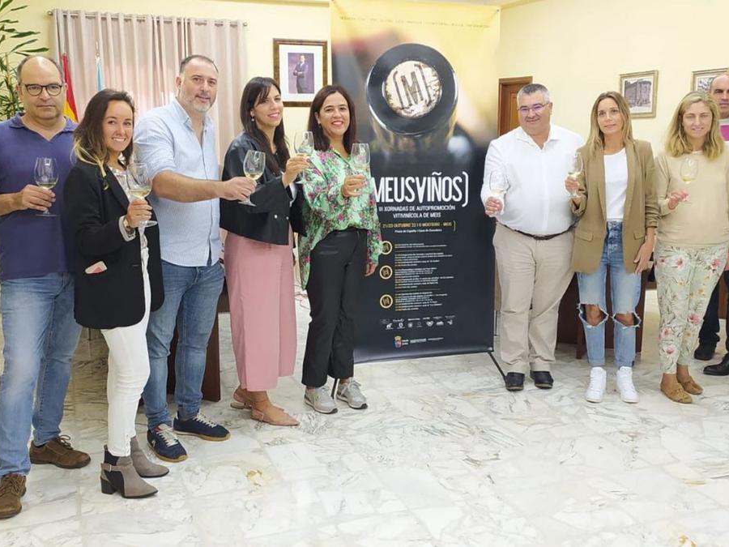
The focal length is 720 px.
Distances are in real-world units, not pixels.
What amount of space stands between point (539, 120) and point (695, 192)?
0.84 meters

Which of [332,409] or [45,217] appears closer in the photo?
[45,217]

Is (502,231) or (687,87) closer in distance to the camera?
(502,231)

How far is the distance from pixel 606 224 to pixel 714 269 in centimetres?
60

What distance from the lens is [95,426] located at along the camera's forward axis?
3.38m

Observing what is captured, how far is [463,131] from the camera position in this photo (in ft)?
12.6

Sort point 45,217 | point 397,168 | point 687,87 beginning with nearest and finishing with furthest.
1. point 45,217
2. point 397,168
3. point 687,87

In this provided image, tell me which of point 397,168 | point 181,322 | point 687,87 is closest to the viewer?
point 181,322

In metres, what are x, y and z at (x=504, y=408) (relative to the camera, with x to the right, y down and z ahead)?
(0.70, 0.68, 3.60)

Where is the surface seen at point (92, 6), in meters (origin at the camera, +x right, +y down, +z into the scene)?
(-2.99, -2.93, 7.93)

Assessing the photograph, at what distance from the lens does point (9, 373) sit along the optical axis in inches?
98.0

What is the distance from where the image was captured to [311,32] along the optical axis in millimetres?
8727

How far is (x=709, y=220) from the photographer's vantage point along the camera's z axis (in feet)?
11.5

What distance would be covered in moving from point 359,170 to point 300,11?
20.1 ft

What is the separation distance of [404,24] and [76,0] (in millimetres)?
5634

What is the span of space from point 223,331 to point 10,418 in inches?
110

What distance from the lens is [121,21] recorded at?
26.0ft

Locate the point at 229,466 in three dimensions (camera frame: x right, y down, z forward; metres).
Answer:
(-0.55, 0.79, 2.94)

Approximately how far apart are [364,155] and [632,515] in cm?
172

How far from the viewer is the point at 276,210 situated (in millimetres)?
3011

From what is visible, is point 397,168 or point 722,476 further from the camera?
point 397,168

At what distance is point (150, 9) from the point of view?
8.10 metres

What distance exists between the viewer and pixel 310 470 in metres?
2.90
